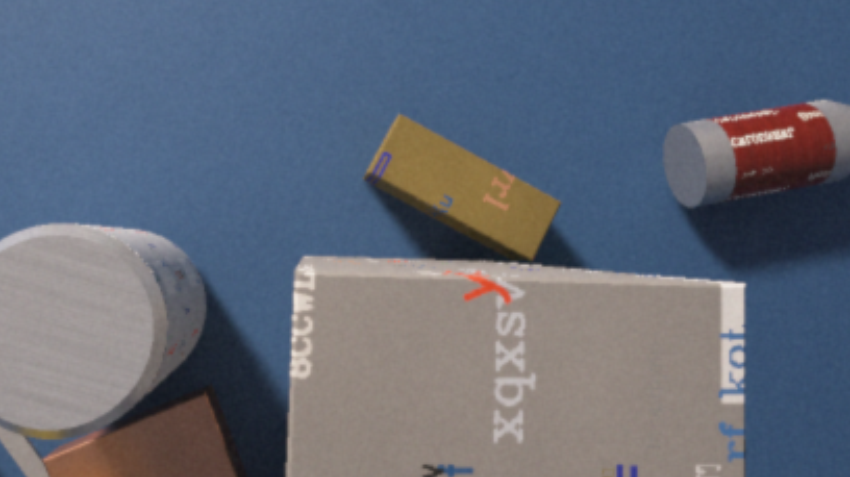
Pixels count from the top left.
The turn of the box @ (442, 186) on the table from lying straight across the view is 28°.
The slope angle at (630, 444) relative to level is 0°.
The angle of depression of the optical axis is 81°.
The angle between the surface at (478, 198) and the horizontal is 0°.
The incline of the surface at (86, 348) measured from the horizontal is 0°.
